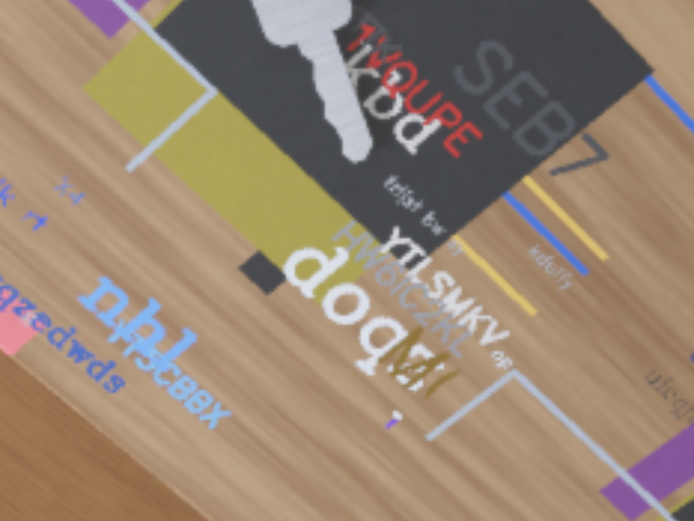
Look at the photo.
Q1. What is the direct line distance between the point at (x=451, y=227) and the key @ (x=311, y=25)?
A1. around 0.063 metres

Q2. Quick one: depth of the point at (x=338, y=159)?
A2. around 0.380 metres

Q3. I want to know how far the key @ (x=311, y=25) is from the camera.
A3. around 0.360 metres

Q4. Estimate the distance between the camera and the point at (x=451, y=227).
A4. around 0.390 metres

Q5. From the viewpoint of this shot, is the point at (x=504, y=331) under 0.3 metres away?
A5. no

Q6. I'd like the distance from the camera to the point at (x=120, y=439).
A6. around 0.414 metres

